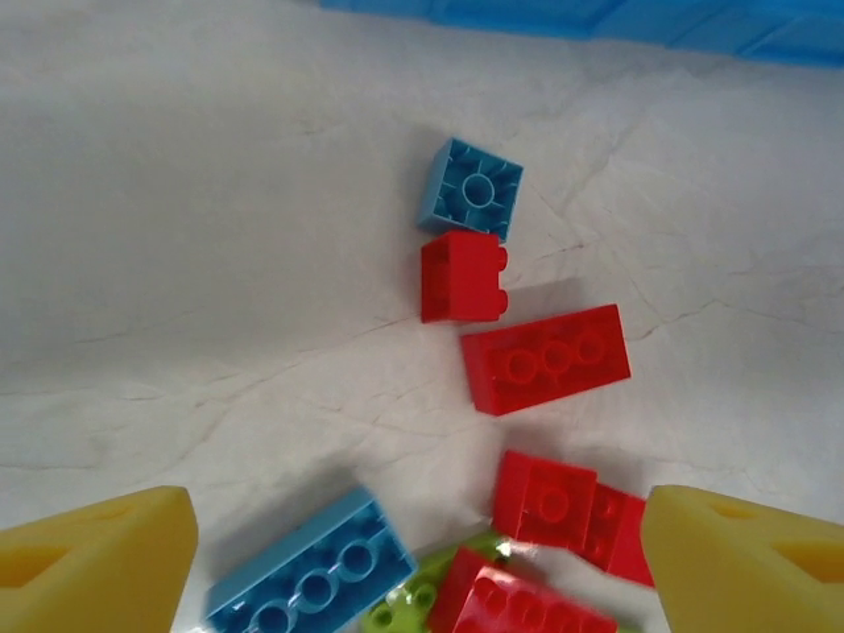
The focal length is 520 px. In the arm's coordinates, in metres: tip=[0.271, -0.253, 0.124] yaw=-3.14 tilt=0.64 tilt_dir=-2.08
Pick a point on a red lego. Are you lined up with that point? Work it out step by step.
Red lego: at (541, 361)
Where the gripper would land if lowered straight down: (318, 439)
Offset right in the image ≈ 0.081 m
Offset up in the image ≈ 0.028 m
Image right, in the arm's axes = (cos(yaw), sin(yaw)) = (cos(-3.14), sin(-3.14)) = (-1.000, -0.002)
Image up, in the arm's axes = (-sin(yaw), cos(yaw)) = (0.002, -1.000)
Move = offset right · image right + offset up · image up = 0.081 · (-1.000, -0.002) + 0.028 · (0.002, -1.000) = (-0.081, -0.028) m
New position = tip + move = (0.271, -0.253) + (-0.081, -0.028) = (0.190, -0.281) m
Length of the move = √((-0.081)² + (-0.028)²) = 0.086 m
Lined up (within 0.02 m)? 0.086 ≥ 0.02, so no
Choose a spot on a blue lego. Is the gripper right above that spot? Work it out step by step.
Blue lego: at (472, 185)
Where the gripper would land if lowered straight down: (318, 439)
Offset right in the image ≈ 0.054 m
Offset up in the image ≈ 0.096 m
Image right, in the arm's axes = (cos(yaw), sin(yaw)) = (cos(-3.14), sin(-3.14)) = (-1.000, -0.002)
Image up, in the arm's axes = (-sin(yaw), cos(yaw)) = (0.002, -1.000)
Move = offset right · image right + offset up · image up = 0.054 · (-1.000, -0.002) + 0.096 · (0.002, -1.000) = (-0.054, -0.096) m
New position = tip + move = (0.271, -0.253) + (-0.054, -0.096) = (0.217, -0.349) m
Length of the move = √((-0.054)² + (-0.096)²) = 0.110 m
Lined up (within 0.02 m)? 0.110 ≥ 0.02, so no
